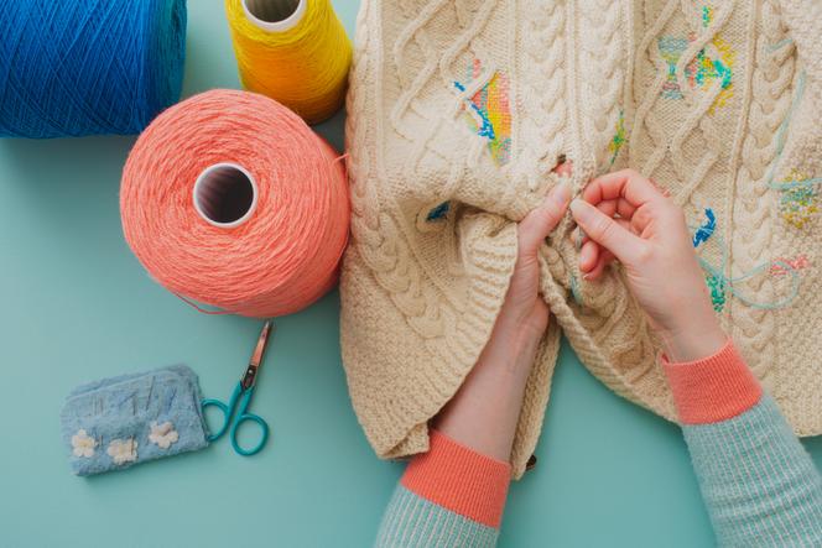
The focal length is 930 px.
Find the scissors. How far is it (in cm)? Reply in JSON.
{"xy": [244, 401], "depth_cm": 76.7}
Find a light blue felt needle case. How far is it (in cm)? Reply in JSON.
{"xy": [133, 419], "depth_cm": 75.7}
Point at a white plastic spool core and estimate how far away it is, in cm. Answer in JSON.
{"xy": [225, 194], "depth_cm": 66.5}
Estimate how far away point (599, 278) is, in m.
0.732
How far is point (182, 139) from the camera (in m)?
0.622
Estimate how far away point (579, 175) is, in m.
0.718
